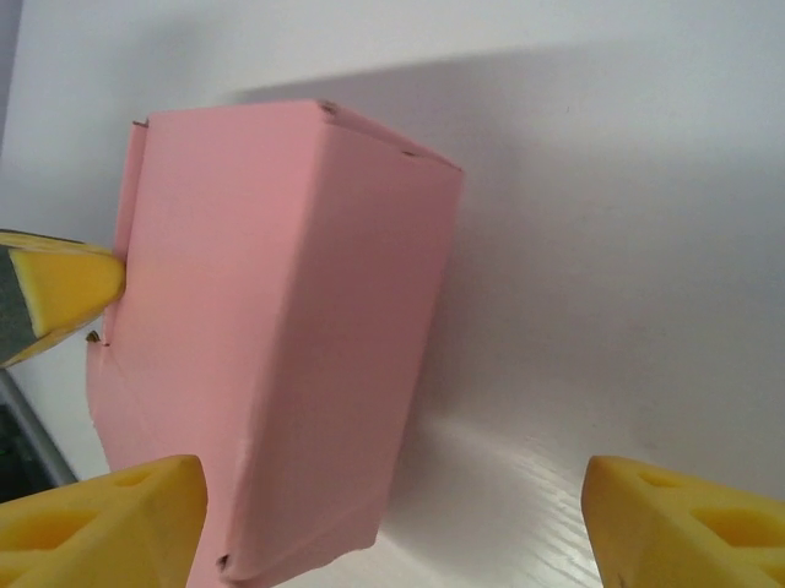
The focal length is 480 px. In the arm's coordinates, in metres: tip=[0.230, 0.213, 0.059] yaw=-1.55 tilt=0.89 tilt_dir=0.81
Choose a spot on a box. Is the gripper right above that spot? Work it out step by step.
Box: pixel (270, 331)
Where the gripper would land: (507, 443)
Error right in the image ≈ -0.021 m
Error up in the image ≈ 0.028 m
Image right, in the arm's axes = (cos(yaw), sin(yaw)) = (cos(-1.55), sin(-1.55)) = (0.021, -1.000)
Image up, in the arm's axes = (-sin(yaw), cos(yaw)) = (1.000, 0.021)
Move = error right × image right + error up × image up = -0.021 × (0.021, -1.000) + 0.028 × (1.000, 0.021) = (0.028, 0.022) m
Target = tip + move = (0.230, 0.213) + (0.028, 0.022) = (0.258, 0.235) m
Length of the move = √(0.028² + 0.022²) = 0.036 m
Lined up (within 0.02 m)? 0.036 ≥ 0.02, so no
